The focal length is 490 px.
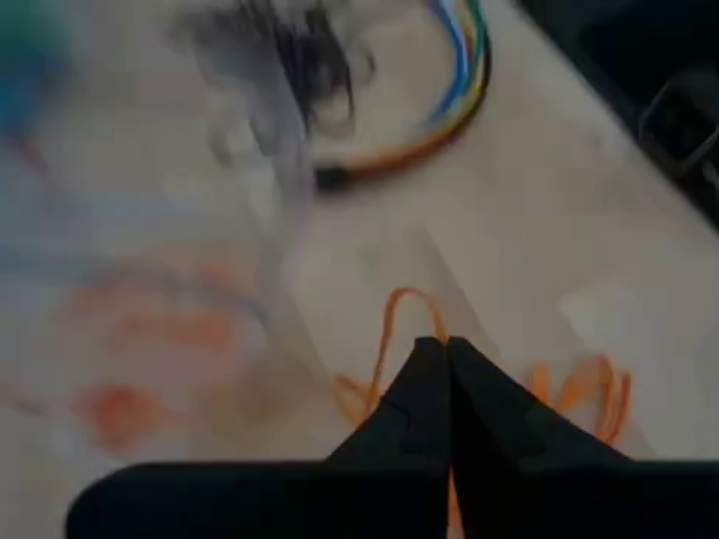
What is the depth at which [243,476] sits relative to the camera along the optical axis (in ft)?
0.118

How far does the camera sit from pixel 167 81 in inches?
13.57

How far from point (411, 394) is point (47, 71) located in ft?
1.249

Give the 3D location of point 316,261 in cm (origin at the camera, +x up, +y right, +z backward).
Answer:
(0.5, -2.3, -27.8)

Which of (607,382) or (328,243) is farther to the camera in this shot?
(328,243)

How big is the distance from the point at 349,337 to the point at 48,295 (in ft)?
0.533

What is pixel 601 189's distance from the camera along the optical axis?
0.964ft

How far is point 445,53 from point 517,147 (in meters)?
0.098

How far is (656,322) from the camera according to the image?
0.252 m

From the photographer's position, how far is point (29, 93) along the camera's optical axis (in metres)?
0.335

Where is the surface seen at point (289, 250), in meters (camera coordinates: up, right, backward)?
(0.011, -0.039, -0.281)

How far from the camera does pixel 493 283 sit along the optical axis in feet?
0.876

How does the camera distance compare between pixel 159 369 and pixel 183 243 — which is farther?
pixel 183 243

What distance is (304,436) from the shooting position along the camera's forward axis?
0.234 metres

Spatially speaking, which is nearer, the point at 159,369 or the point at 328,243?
the point at 159,369

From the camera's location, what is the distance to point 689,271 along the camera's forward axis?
266 millimetres

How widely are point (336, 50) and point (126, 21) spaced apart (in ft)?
0.515
